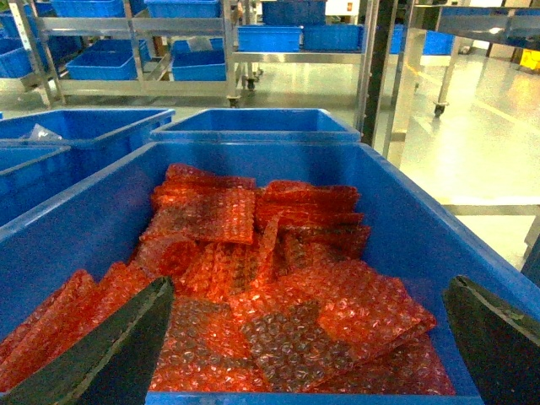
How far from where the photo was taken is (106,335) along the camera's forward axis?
73 mm

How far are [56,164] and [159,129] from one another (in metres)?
0.16

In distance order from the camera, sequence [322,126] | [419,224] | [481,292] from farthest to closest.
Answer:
1. [322,126]
2. [419,224]
3. [481,292]

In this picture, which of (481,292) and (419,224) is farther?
(419,224)

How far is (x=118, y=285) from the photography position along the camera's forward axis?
27.5 centimetres

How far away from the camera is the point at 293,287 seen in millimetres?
307

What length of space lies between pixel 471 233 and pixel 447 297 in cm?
17.4

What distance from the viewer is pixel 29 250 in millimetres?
258

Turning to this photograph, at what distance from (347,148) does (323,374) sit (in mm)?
391

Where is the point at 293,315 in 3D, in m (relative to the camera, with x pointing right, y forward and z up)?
(0.014, 0.275, -0.086)

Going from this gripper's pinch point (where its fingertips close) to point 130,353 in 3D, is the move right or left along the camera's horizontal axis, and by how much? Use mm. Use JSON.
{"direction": "left", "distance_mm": 42}

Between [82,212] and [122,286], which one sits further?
[82,212]

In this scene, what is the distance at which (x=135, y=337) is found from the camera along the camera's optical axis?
0.08 m

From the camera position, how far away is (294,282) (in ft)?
1.02

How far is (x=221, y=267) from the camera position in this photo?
0.36 m

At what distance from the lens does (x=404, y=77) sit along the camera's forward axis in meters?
0.74

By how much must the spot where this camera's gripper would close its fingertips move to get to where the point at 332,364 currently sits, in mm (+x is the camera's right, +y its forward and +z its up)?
(31, 133, -85)

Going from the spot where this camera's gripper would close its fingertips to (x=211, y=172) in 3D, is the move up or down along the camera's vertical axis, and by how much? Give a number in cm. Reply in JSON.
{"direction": "up", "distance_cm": 8.0}

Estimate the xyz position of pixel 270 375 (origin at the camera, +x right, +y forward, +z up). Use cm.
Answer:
(-0.3, 22.4, -11.0)

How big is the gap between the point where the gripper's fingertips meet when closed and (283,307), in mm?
193

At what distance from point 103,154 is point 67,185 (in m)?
0.09

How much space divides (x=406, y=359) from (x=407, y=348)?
10 millimetres

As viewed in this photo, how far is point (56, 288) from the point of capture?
28.4 cm

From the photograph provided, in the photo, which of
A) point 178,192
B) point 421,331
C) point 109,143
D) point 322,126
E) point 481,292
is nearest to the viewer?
point 481,292

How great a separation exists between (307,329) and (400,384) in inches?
2.89

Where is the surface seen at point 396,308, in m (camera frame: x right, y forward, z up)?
(0.097, 0.271, -0.079)

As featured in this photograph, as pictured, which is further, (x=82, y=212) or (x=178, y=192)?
(x=178, y=192)
